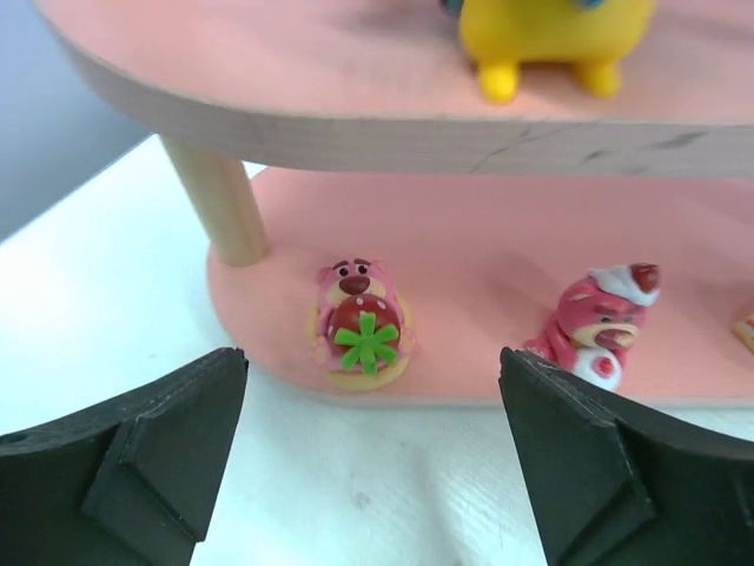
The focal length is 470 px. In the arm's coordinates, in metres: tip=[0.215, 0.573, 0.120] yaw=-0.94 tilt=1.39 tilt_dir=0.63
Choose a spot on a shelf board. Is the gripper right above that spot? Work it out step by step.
Shelf board: at (331, 85)
Spot straight below the gripper: (369, 422)
Offset right in the image ≈ -0.005 m
Offset up in the image ≈ 0.017 m
Image right, in the arm's axes = (cos(yaw), sin(yaw)) = (cos(-0.94), sin(-0.94)) = (0.590, -0.808)
Image up, in the arm's axes = (-sin(yaw), cos(yaw)) = (0.808, 0.590)
Move = offset right * image right + offset up * image up = -0.005 * (0.590, -0.808) + 0.017 * (0.808, 0.590) = (0.011, 0.014) m
Goal = tip + move = (0.215, 0.573) + (0.011, 0.014) = (0.226, 0.587) m
Distance to move = sqrt(0.011^2 + 0.014^2) = 0.018 m
Lined up (within 0.02 m)? 0.018 < 0.02, so yes
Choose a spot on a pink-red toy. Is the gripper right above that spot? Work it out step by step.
Pink-red toy: at (597, 318)
Spot straight below the gripper: (369, 422)
Offset right in the image ≈ 0.097 m
Offset up in the image ≈ 0.026 m
Image right, in the arm's axes = (cos(yaw), sin(yaw)) = (cos(-0.94), sin(-0.94)) = (0.590, -0.808)
Image up, in the arm's axes = (-sin(yaw), cos(yaw)) = (0.808, 0.590)
Move = offset right * image right + offset up * image up = 0.097 * (0.590, -0.808) + 0.026 * (0.808, 0.590) = (0.078, -0.063) m
Goal = tip + move = (0.215, 0.573) + (0.078, -0.063) = (0.293, 0.510) m
Distance to move = sqrt(0.078^2 + (-0.063)^2) = 0.100 m
Lined up (within 0.02 m)? 0.100 >= 0.02, so no
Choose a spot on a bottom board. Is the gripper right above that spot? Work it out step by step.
Bottom board: at (483, 252)
Spot straight below the gripper: (369, 422)
Offset right in the image ≈ 0.067 m
Offset up in the image ≈ 0.091 m
Image right, in the arm's axes = (cos(yaw), sin(yaw)) = (cos(-0.94), sin(-0.94)) = (0.590, -0.808)
Image up, in the arm's axes = (-sin(yaw), cos(yaw)) = (0.808, 0.590)
Move = offset right * image right + offset up * image up = 0.067 * (0.590, -0.808) + 0.091 * (0.808, 0.590) = (0.113, 0.000) m
Goal = tip + move = (0.215, 0.573) + (0.113, 0.000) = (0.328, 0.573) m
Distance to move = sqrt(0.113^2 + 0.000^2) = 0.113 m
Lined up (within 0.02 m)? 0.113 >= 0.02, so no
